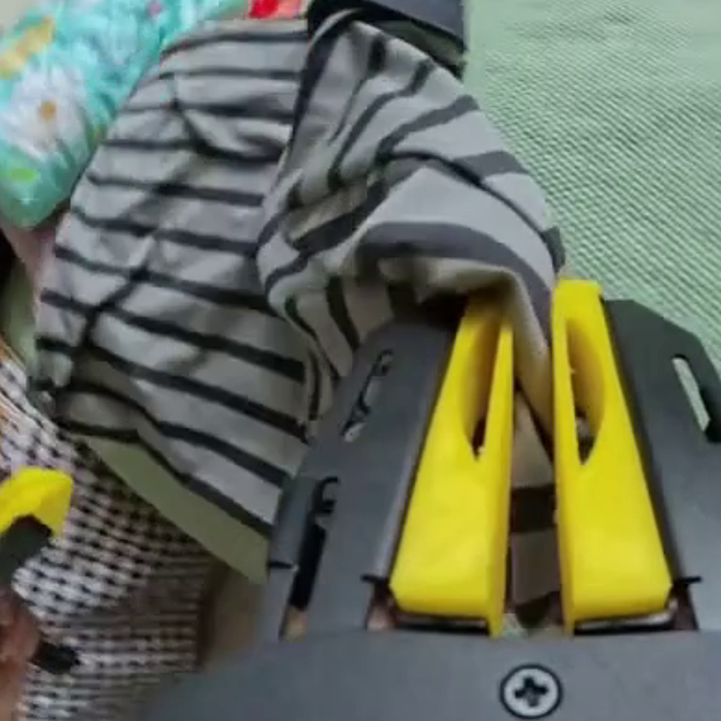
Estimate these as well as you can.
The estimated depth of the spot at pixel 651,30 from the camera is 34 centimetres.
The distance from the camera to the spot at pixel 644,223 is 30 centimetres.
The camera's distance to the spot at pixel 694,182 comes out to 29 centimetres.
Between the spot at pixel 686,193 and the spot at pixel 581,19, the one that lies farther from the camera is the spot at pixel 581,19.
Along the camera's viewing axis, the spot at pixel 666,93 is 31 centimetres out.
